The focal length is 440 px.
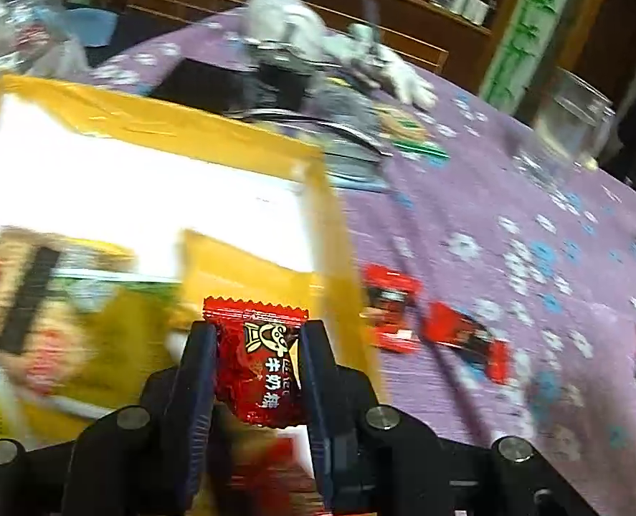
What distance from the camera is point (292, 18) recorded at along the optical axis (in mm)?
442

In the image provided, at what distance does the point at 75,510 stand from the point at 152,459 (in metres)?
0.021

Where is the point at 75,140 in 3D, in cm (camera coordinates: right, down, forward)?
(-16.1, -7.7, 25.6)

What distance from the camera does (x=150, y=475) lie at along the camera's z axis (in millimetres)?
68

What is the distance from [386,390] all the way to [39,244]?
7.28 inches

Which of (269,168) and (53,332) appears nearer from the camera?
(53,332)

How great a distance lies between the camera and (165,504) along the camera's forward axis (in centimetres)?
6.5

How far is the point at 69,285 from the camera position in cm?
14.8

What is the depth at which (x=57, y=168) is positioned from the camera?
0.238m

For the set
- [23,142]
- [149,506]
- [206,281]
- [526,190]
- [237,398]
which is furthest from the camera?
[526,190]

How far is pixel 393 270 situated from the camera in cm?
28.4

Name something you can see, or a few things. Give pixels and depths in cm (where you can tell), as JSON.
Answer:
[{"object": "glass jug", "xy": [565, 129]}, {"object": "red milk candy", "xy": [260, 360], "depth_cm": 11.3}, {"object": "yellow box", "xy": [163, 122], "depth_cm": 26.8}]

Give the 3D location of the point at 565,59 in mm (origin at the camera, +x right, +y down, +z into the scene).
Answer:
(799, -587, 1124)

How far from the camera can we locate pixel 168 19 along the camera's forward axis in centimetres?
114.5

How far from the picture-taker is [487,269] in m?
0.335

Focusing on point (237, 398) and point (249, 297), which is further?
point (249, 297)

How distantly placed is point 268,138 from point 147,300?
169mm

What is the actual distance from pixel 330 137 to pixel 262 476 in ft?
1.025
